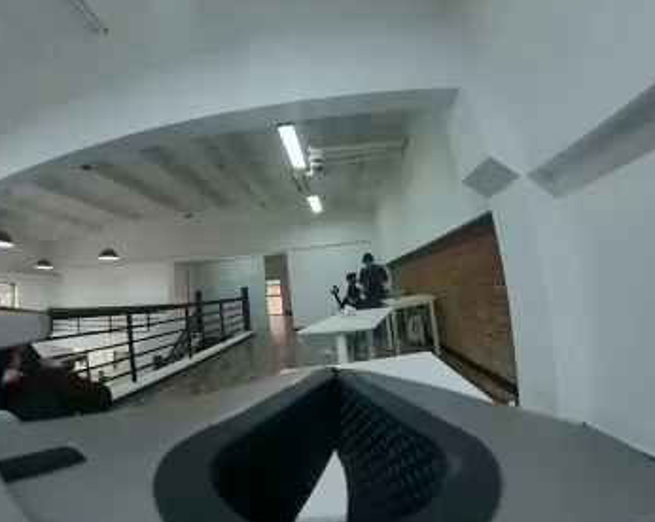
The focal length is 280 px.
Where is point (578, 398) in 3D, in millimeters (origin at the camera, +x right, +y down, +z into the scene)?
(1276, 761, 1136)

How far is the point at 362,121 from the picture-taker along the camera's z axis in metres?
2.973

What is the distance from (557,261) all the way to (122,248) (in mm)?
6149

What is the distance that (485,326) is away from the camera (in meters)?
2.210

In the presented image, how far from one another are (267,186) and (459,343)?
136.92 inches

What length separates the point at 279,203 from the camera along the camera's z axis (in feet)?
16.622

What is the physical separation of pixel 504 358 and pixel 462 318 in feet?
2.265

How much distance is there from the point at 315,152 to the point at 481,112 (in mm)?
2125

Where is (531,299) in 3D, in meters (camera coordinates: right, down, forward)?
(1.106, 0.241, 1.367)

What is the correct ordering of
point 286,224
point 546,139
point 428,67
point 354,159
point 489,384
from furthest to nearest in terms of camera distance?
point 286,224 > point 354,159 > point 489,384 > point 428,67 > point 546,139

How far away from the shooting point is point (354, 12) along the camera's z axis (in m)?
1.414

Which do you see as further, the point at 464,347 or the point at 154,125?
the point at 464,347

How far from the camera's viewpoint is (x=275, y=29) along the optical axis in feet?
4.646

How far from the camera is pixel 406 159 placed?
3.250 metres

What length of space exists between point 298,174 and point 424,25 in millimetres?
2559

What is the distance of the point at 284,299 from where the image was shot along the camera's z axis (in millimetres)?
5236

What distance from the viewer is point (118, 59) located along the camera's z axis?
4.719 ft

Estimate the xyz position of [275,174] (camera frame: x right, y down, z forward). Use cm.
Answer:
(-77.2, -124.7, 401.3)

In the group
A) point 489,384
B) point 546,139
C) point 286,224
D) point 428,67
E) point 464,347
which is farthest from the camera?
point 286,224

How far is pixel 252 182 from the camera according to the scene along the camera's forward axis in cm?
412.5

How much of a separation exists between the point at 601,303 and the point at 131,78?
298.7 cm

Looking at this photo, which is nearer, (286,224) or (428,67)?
(428,67)
